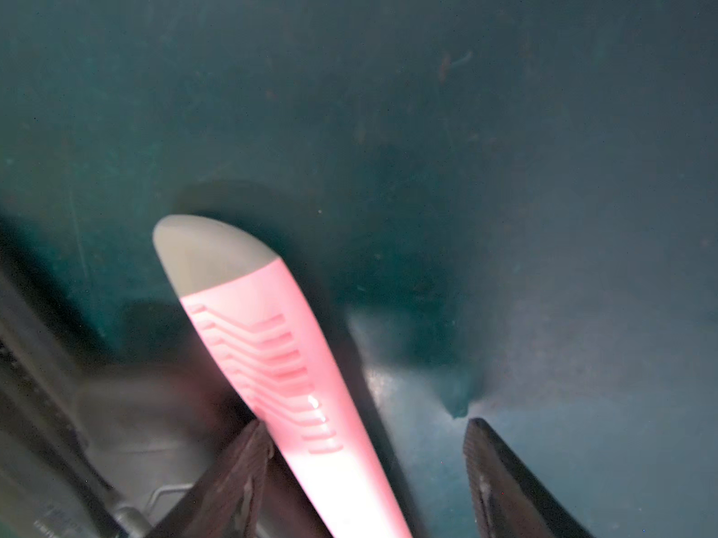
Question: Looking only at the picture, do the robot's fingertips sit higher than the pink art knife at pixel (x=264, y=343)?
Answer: No

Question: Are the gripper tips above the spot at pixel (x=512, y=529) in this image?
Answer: Yes

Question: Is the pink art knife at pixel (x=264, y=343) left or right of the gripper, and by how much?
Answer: Left 1.0 inches

